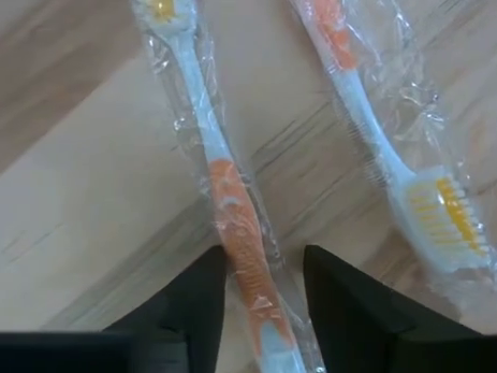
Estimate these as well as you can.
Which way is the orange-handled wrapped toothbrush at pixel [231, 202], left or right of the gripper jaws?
left
